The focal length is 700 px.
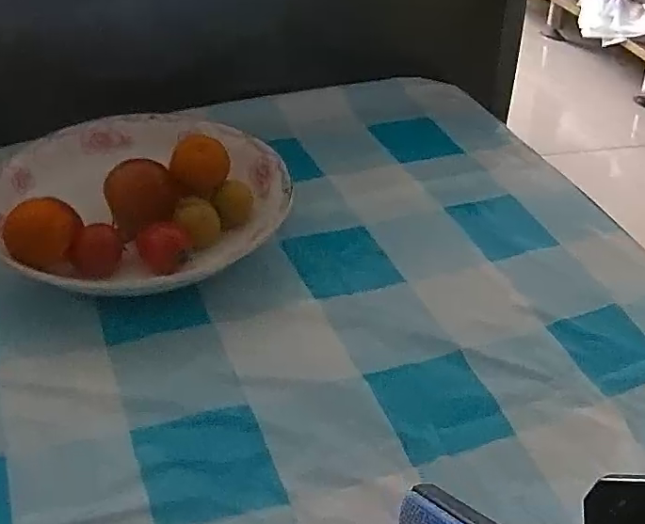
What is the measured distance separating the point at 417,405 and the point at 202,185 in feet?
0.545

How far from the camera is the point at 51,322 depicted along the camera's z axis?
0.334 m

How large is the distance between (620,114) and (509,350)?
119.1 centimetres

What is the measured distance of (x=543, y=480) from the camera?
28.3 cm

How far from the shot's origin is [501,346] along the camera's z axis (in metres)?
0.346

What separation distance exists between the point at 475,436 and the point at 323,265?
13.2cm

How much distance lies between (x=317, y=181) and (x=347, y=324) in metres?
0.133

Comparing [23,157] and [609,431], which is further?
[23,157]

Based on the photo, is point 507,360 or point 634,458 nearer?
point 634,458

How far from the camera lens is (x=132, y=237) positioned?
0.372 meters

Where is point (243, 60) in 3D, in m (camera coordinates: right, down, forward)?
(-0.054, -0.148, 0.500)

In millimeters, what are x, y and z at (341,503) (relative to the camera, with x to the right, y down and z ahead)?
(10, 95, 268)

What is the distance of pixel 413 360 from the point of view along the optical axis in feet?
1.094

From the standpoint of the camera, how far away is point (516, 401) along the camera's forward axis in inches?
12.51

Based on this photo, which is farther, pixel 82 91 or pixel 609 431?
pixel 82 91

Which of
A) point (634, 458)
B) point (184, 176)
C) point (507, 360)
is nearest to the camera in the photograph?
point (634, 458)

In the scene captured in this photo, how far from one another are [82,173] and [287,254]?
14.4 cm

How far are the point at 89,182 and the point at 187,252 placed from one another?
0.105 metres

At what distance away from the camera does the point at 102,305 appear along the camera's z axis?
0.347 metres

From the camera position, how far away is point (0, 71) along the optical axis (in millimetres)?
426

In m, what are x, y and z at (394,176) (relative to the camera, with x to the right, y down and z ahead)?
(0.048, -0.057, 0.465)

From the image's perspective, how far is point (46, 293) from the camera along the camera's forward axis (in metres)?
0.350

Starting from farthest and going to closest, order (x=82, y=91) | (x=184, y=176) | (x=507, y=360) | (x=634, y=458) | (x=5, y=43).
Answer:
(x=82, y=91), (x=5, y=43), (x=184, y=176), (x=507, y=360), (x=634, y=458)
